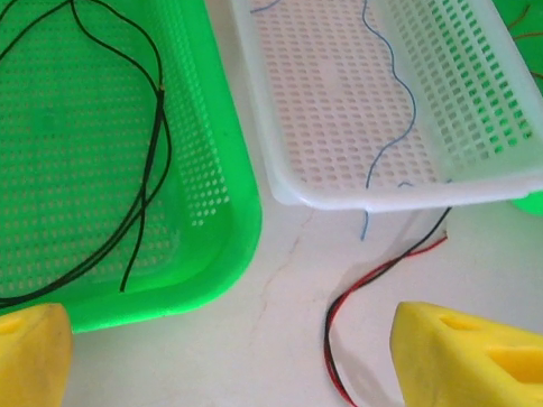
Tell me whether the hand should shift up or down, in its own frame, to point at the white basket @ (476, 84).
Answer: down
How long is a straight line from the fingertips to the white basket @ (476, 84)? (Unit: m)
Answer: 0.425
